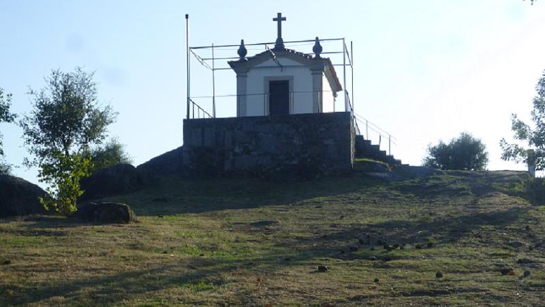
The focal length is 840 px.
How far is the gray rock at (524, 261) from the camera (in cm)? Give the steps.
Endpoints: (516, 261), (533, 260)
Physical size: about 31.9 cm
Apparent size = sqrt((533 - 516)^2 + (261 - 260)^2) = 17 px
Distance from the camera = focal length * physical size / apparent size = 840 * 31.9 / 17 = 1576.2 cm
